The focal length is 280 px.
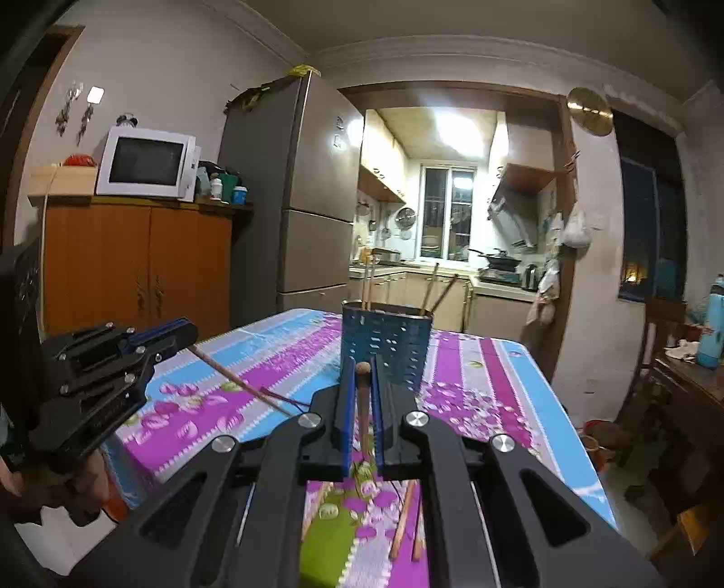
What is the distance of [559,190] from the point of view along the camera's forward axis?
1338mm

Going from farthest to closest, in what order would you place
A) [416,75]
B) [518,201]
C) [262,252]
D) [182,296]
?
1. [518,201]
2. [416,75]
3. [262,252]
4. [182,296]

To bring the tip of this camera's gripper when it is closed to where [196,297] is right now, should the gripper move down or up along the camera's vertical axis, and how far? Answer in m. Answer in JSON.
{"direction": "up", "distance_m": 0.043}

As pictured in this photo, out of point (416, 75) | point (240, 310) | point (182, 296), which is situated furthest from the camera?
point (416, 75)

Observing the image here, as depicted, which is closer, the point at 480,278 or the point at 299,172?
the point at 299,172

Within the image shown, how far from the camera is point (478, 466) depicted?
0.210ft

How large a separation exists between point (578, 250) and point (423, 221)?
2676mm

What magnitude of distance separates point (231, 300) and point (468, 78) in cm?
192.7

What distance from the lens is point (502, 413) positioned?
384mm

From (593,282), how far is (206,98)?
2.40m

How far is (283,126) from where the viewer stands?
1031 mm

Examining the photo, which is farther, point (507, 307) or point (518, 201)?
point (518, 201)

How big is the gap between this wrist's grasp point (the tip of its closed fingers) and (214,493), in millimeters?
91

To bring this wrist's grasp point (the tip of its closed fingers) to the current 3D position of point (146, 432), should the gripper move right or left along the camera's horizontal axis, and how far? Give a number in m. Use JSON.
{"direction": "left", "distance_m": 0.282}

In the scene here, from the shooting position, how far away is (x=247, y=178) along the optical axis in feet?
3.78

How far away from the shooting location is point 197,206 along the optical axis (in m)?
0.89

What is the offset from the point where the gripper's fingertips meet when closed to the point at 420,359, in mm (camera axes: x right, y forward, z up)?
(90, 303, -60)

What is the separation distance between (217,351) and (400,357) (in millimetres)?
389

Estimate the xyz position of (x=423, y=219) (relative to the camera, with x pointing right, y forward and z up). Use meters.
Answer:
(0.842, 3.711, 1.124)

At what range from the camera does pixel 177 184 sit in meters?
0.74

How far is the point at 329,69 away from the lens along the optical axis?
1559 mm

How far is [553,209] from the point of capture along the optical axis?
1.56 meters

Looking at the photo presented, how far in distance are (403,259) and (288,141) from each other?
286.3 centimetres

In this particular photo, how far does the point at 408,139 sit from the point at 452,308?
6.831ft

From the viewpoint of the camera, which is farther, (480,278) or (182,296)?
(480,278)

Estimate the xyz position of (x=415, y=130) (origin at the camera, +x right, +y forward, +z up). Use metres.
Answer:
(0.561, 2.578, 1.835)

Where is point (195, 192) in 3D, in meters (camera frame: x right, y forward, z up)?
(-0.678, 0.910, 0.434)
